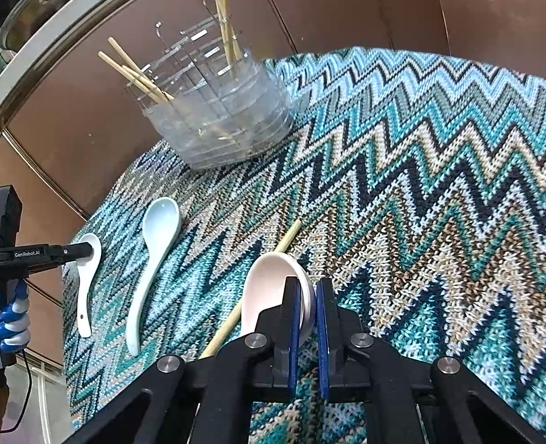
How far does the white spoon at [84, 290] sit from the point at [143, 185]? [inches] Roughly 6.8 in.
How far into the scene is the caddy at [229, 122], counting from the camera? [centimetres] Around 22.3 cm.
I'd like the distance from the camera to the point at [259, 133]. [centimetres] Approximately 22.8 cm.
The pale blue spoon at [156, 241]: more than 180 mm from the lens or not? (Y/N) Y
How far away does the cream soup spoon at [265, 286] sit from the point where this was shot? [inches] 5.5 in, roughly.
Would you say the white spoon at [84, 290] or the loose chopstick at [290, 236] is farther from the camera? The farther one is the white spoon.
